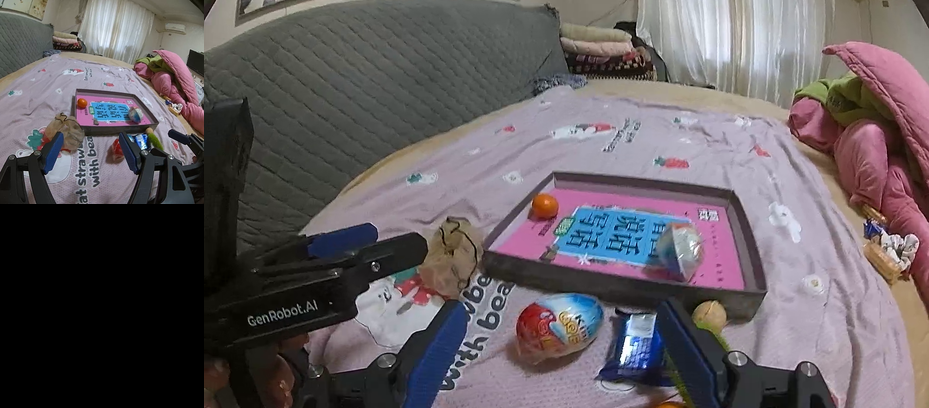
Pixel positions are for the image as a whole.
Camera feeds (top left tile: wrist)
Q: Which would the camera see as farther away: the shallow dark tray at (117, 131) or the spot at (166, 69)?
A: Between the shallow dark tray at (117, 131) and the spot at (166, 69), the one lying at greater depth is the spot at (166, 69).
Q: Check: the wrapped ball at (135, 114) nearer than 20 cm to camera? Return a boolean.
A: False
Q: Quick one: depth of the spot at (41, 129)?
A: The distance between the lens and the spot at (41, 129) is 21.8 cm.
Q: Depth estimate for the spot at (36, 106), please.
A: Along the camera's viewing axis, the spot at (36, 106) is 28.9 cm out.
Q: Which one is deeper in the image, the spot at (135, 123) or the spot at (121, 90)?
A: Of the pair the spot at (121, 90) and the spot at (135, 123), the one farther out is the spot at (121, 90).
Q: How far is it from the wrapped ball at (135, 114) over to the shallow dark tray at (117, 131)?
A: The direct distance between the wrapped ball at (135, 114) and the shallow dark tray at (117, 131) works out to 9.3 cm.
